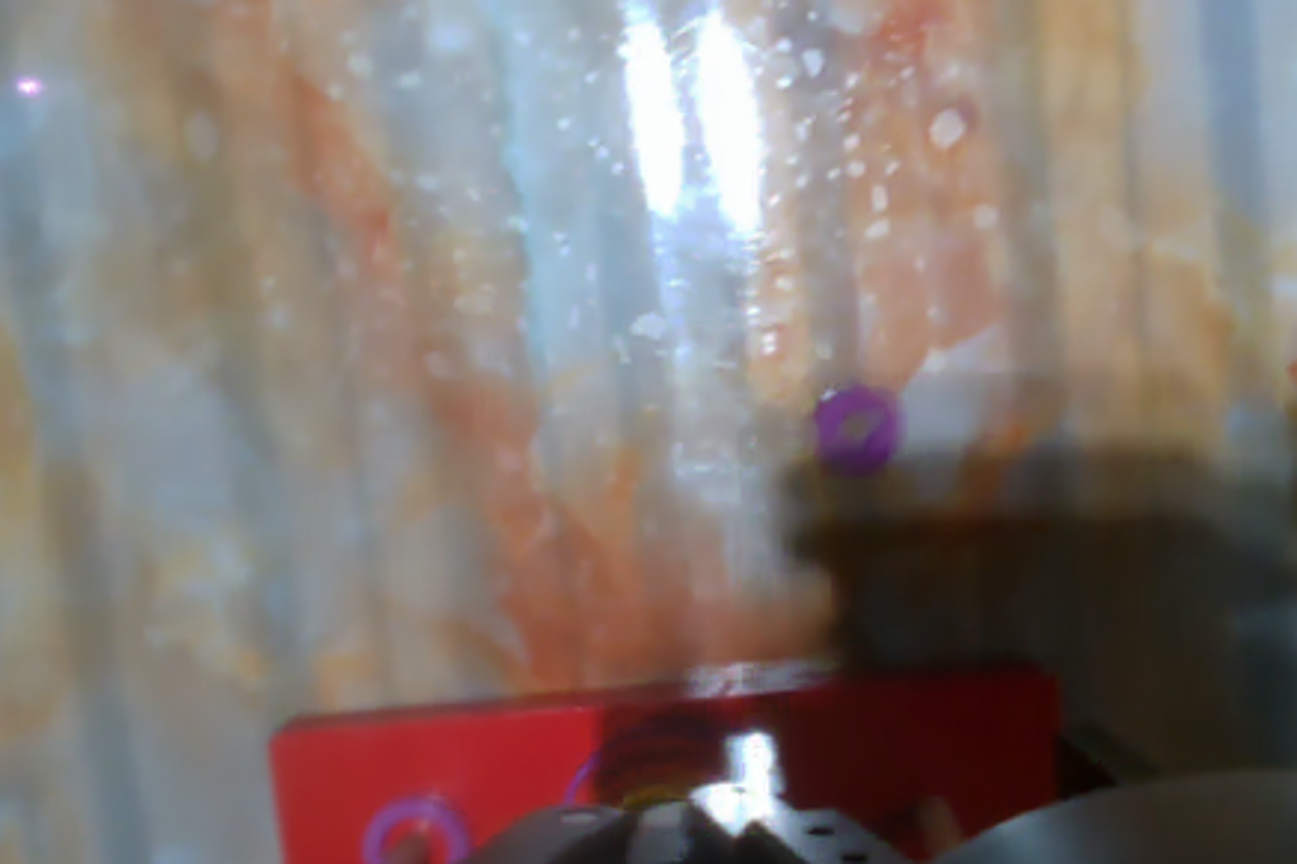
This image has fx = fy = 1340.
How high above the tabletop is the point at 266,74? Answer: It's 0.0 cm up.
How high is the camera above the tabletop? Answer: The camera is at 30.4 cm.
